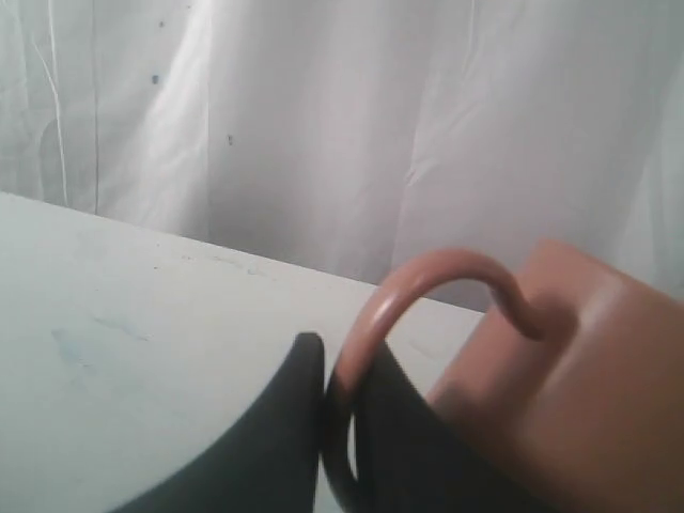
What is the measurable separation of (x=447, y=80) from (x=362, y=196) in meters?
0.16

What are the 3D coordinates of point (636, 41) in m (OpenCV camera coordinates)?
(0.280, -0.183, 0.504)

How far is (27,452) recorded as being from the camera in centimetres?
31.6

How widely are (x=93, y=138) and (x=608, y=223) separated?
640 mm

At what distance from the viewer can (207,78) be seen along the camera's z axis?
2.014 ft

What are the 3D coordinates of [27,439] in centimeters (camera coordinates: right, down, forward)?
(-19.1, 12.5, 32.4)

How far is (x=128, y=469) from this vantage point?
1.037ft

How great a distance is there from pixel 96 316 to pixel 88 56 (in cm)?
37.5

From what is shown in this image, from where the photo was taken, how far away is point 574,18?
0.51 meters

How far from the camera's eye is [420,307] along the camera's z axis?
0.54 meters

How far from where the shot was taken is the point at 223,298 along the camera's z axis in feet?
1.62

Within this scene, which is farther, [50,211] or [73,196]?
[73,196]

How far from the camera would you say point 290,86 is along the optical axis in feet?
1.94

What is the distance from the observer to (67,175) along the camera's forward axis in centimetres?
73.3

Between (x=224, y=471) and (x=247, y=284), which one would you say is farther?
(x=247, y=284)

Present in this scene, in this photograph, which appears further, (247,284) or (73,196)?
(73,196)

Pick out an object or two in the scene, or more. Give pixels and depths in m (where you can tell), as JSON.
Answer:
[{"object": "pink mug", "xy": [583, 397]}, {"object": "white curtain", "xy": [374, 128], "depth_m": 0.588}]

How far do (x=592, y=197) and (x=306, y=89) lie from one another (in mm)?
332
